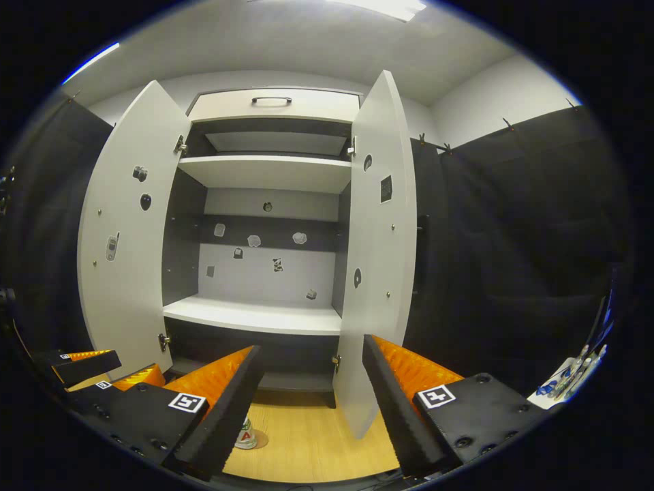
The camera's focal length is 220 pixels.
the spot at pixel (277, 346) vs the spot at pixel (180, 335) farther: the spot at pixel (277, 346)
depth at the spot at pixel (298, 243): 76.6 centimetres
camera range to the spot at pixel (367, 387): 28.0 centimetres
